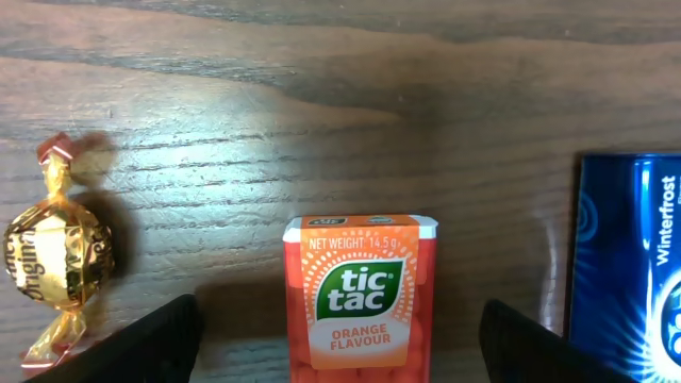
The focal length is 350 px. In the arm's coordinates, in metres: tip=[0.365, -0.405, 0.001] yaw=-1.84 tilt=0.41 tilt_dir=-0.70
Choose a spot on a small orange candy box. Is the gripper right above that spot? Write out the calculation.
Small orange candy box: at (358, 256)
Going straight down, the gripper lands at: (334, 320)
Offset right in the image ≈ 0.005 m
Offset up in the image ≈ 0.021 m
Image right, in the arm's axes = (cos(yaw), sin(yaw)) = (cos(-1.84), sin(-1.84)) = (-0.266, -0.964)
Image up, in the arm's axes = (-sin(yaw), cos(yaw)) = (0.964, -0.266)
Move = offset right · image right + offset up · image up = 0.005 · (-0.266, -0.964) + 0.021 · (0.964, -0.266) = (0.019, -0.010) m
New position = tip + move = (0.365, -0.405) + (0.019, -0.010) = (0.384, -0.415) m
Distance to move = √(0.019² + (-0.010)²) = 0.021 m
Lined up (within 0.02 m)? 0.021 ≥ 0.02, so no
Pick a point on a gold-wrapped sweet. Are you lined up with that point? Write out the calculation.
Gold-wrapped sweet: at (57, 238)
Going straight down, the gripper lands at: (334, 320)
Offset right in the image ≈ -0.068 m
Offset up in the image ≈ 0.026 m
Image right, in the arm's axes = (cos(yaw), sin(yaw)) = (cos(-1.84), sin(-1.84)) = (-0.266, -0.964)
Image up, in the arm's axes = (-sin(yaw), cos(yaw)) = (0.964, -0.266)
Move = offset right · image right + offset up · image up = -0.068 · (-0.266, -0.964) + 0.026 · (0.964, -0.266) = (0.043, 0.059) m
New position = tip + move = (0.365, -0.405) + (0.043, 0.059) = (0.408, -0.346) m
Distance to move = √(0.043² + 0.059²) = 0.073 m
Lined up (within 0.02 m)? 0.073 ≥ 0.02, so no
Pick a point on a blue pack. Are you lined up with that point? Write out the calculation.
Blue pack: at (625, 307)
Going straight down, the gripper lands at: (334, 320)
Offset right in the image ≈ 0.074 m
Offset up in the image ≈ 0.008 m
Image right, in the arm's axes = (cos(yaw), sin(yaw)) = (cos(-1.84), sin(-1.84)) = (-0.266, -0.964)
Image up, in the arm's axes = (-sin(yaw), cos(yaw)) = (0.964, -0.266)
Move = offset right · image right + offset up · image up = 0.074 · (-0.266, -0.964) + 0.008 · (0.964, -0.266) = (-0.012, -0.073) m
New position = tip + move = (0.365, -0.405) + (-0.012, -0.073) = (0.353, -0.478) m
Distance to move = √((-0.012)² + (-0.073)²) = 0.074 m
Lined up (within 0.02 m)? 0.074 ≥ 0.02, so no
